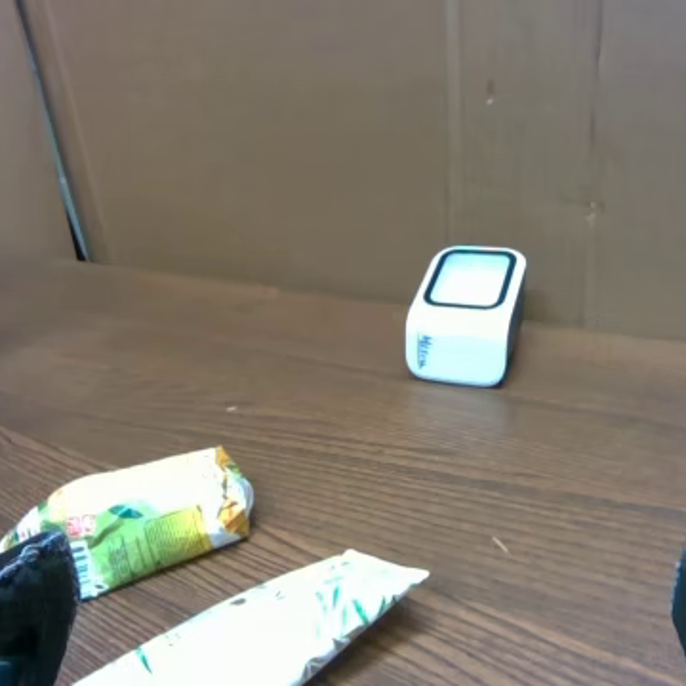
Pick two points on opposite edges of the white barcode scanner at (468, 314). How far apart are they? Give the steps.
True span ≈ 9.3 cm
Edges: (410, 308), (518, 320)
Apparent span = √((518 − 410)² + (320 − 308)²) = 109 px
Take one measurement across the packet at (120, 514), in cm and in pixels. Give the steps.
True span ≈ 6.6 cm
Edges: (104, 473), (144, 574)
Apparent span = √((144 − 104)² + (574 − 473)²) = 109 px
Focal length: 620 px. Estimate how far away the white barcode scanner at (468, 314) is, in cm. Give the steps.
Distance = focal length × true span / apparent span = 620 × 9.3 / 109 = 52.9 cm
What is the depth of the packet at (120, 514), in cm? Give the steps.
Distance = focal length × true span / apparent span = 620 × 6.6 / 109 = 37.5 cm
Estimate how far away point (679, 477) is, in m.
0.403
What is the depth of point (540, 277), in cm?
64.1
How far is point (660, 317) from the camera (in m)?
0.594
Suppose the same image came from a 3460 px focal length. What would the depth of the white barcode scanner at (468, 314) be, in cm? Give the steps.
Distance = focal length × true span / apparent span = 3460 × 9.3 / 109 = 295.2 cm
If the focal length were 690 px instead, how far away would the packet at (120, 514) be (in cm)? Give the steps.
Distance = focal length × true span / apparent span = 690 × 6.6 / 109 = 41.8 cm
